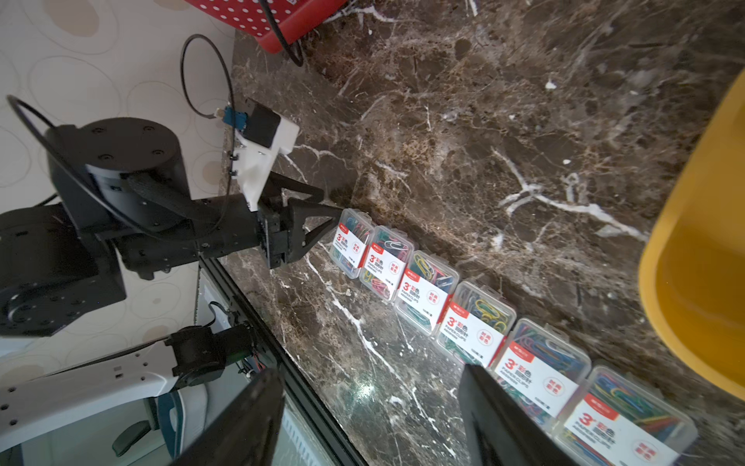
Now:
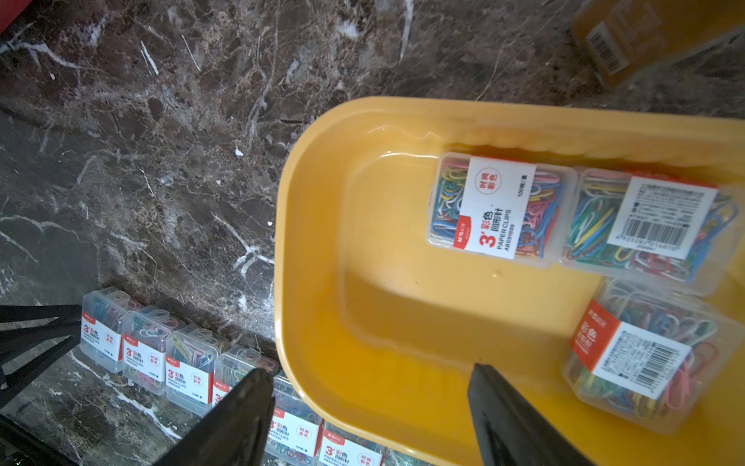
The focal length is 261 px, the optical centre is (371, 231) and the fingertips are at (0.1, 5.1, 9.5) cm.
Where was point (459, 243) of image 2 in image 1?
out of view
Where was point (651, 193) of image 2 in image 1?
out of view
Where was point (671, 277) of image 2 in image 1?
out of view
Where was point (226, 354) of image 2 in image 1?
[468, 282]
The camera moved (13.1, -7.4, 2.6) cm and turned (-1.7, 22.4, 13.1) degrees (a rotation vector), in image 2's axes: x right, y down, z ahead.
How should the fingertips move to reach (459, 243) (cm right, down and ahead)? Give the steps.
In image 1: out of view, so can't triangulate
Depth by eye ≈ 14.9 cm
Right of the camera = (x − centre x) × depth / focal length = (459 − 371) × 14.9 / 261 = 5.0 cm
Down from the camera = (y − centre y) × depth / focal length = (243 − 231) × 14.9 / 261 = 0.7 cm
Offset = (right, down, depth) − fingertips = (5.0, 0.7, 14.9) − (0.1, 5.1, 9.5) = (4.9, -4.4, 5.4) cm
Would closing now pinch that exact spot? no
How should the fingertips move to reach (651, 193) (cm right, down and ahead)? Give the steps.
In image 1: out of view, so can't triangulate
Depth by eye ≈ 12.5 cm
Right of the camera = (x − centre x) × depth / focal length = (651 − 371) × 12.5 / 261 = 13.4 cm
Down from the camera = (y − centre y) × depth / focal length = (193 − 231) × 12.5 / 261 = -1.8 cm
Offset = (right, down, depth) − fingertips = (13.4, -1.8, 12.5) − (0.1, 5.1, 9.5) = (13.3, -6.9, 3.0) cm
Would closing now pinch that exact spot? no
